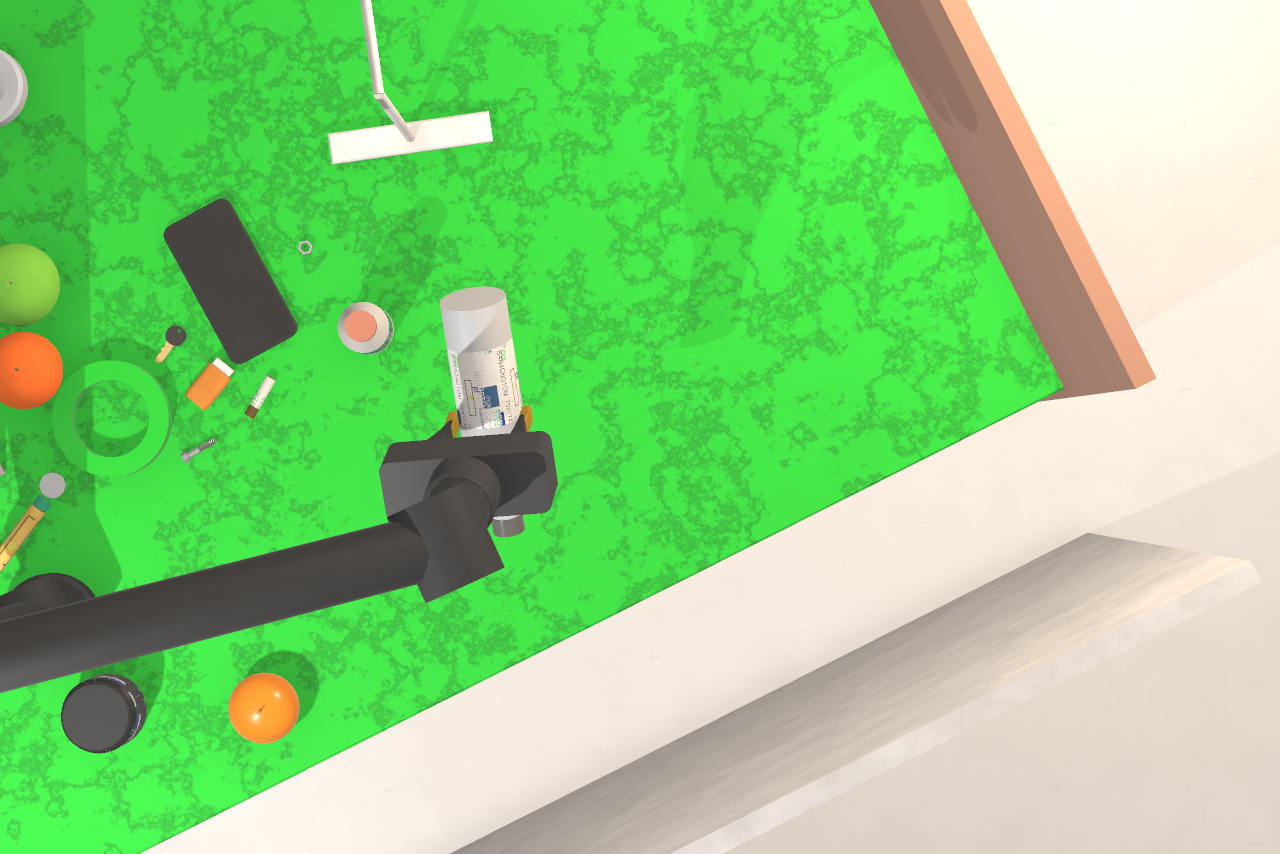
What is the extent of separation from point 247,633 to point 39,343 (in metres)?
0.35

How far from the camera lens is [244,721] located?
10.993 feet

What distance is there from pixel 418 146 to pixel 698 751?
2.493 feet

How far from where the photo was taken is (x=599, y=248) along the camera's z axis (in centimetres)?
341.3

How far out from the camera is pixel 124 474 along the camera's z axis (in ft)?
11.11

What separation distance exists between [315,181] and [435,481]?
21.43 inches

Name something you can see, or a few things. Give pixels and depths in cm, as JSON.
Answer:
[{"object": "bolt", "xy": [197, 450], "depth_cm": 340.4}]

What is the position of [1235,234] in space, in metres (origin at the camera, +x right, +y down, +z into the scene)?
(0.692, -0.224, 4.019)

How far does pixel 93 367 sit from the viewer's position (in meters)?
3.39

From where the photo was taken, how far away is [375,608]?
3.41 meters

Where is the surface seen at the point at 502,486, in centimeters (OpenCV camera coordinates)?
(-12.0, 5.2, 301.5)

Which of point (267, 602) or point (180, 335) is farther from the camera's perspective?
point (180, 335)

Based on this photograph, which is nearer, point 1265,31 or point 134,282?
point 134,282

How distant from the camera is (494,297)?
311.8cm

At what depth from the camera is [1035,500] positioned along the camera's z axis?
4.02 m

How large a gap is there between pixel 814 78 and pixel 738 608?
819mm

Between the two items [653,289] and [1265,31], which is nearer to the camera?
[653,289]

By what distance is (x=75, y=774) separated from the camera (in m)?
3.41
